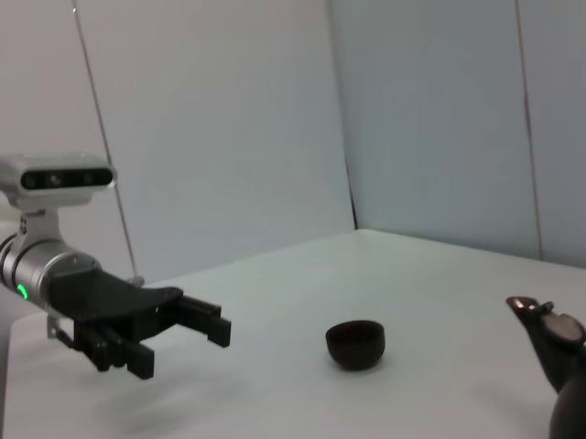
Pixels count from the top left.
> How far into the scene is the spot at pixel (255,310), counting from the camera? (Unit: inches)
Roughly 25.7 in
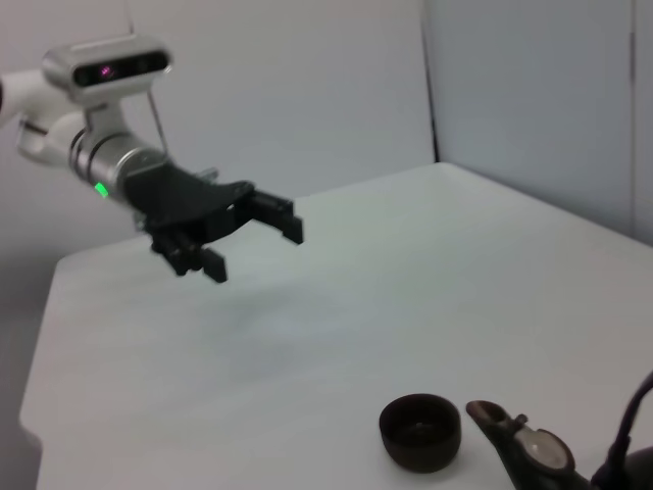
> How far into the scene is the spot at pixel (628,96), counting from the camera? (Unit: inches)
Roughly 23.8 in
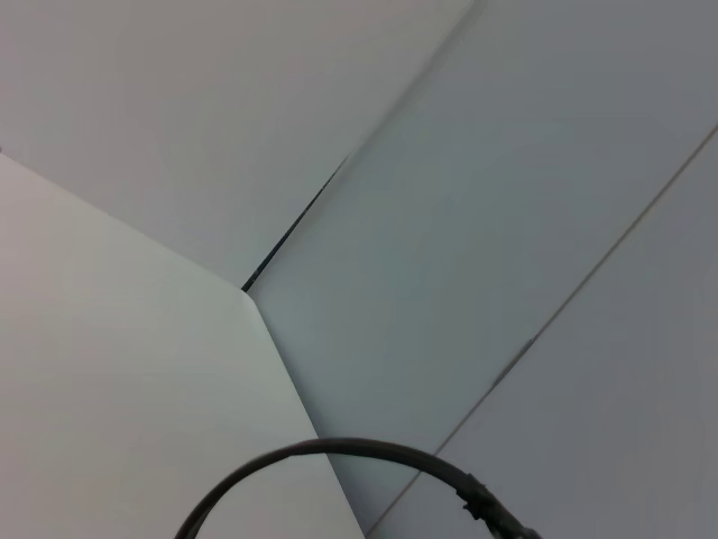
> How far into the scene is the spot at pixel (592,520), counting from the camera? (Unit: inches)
Roughly 16.7 in
